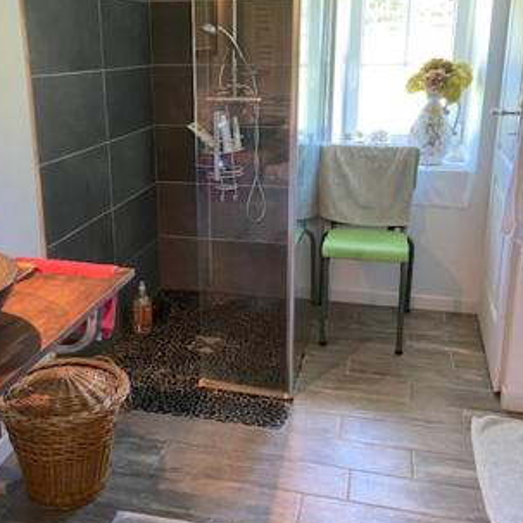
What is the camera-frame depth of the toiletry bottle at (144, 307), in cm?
324.4
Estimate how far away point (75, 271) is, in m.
1.60
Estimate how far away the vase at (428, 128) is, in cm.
327.7
